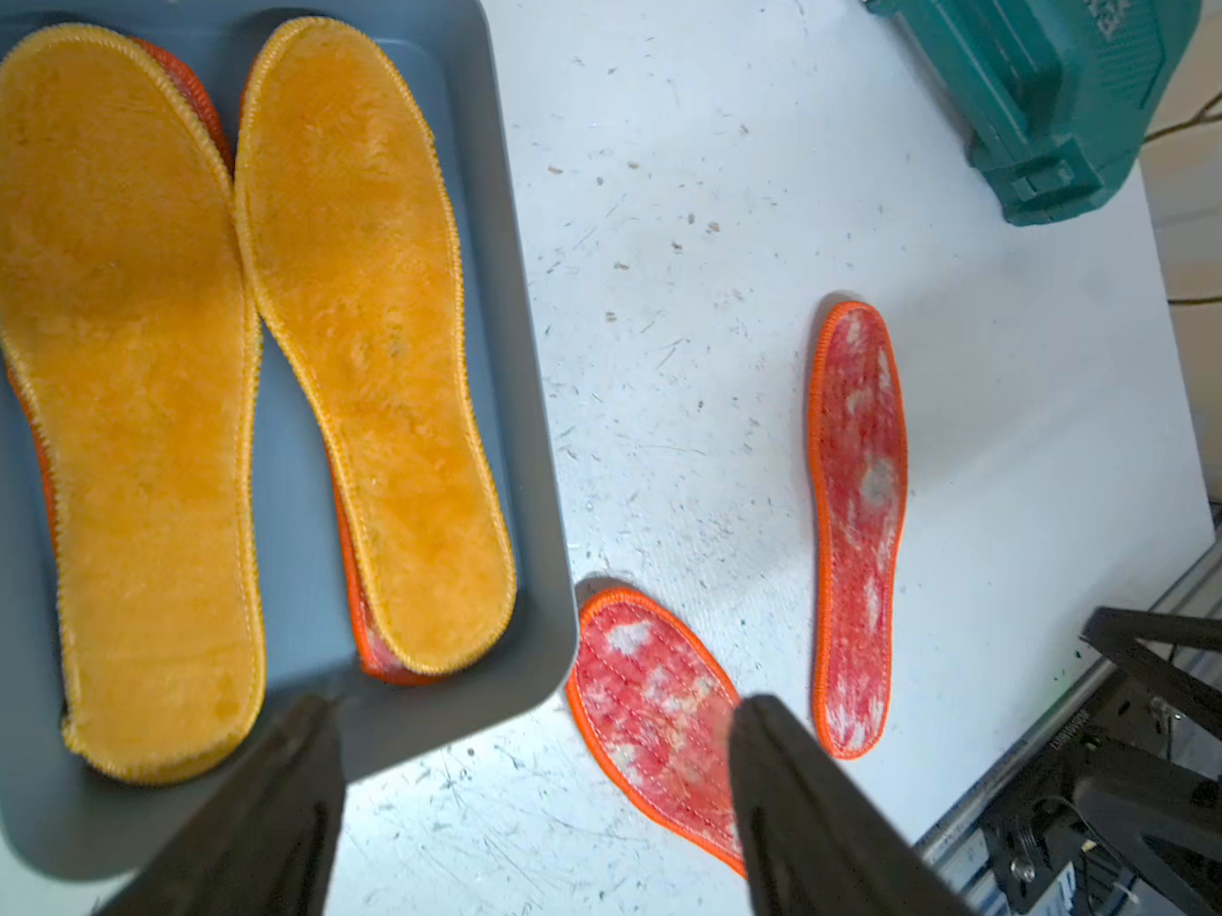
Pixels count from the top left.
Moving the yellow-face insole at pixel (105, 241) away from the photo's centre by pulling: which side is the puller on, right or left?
left
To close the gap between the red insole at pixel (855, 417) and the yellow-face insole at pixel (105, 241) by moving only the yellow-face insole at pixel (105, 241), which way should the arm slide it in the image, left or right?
right
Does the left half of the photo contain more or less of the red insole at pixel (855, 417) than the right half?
less
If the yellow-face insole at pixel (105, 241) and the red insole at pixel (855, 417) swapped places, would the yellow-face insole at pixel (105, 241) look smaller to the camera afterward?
yes
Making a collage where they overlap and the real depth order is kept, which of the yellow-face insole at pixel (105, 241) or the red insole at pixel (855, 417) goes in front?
the yellow-face insole
